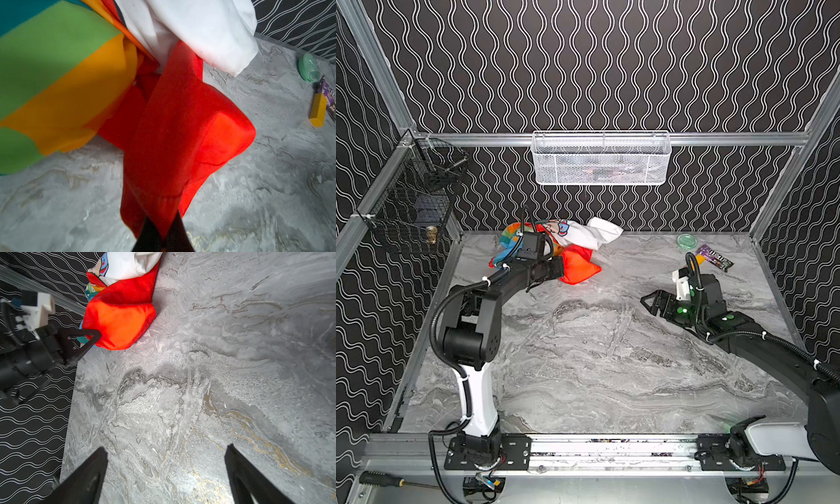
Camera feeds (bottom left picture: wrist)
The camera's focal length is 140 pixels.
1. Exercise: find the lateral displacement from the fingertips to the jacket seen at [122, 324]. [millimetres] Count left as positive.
+93
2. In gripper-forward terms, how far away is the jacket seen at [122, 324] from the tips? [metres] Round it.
0.27
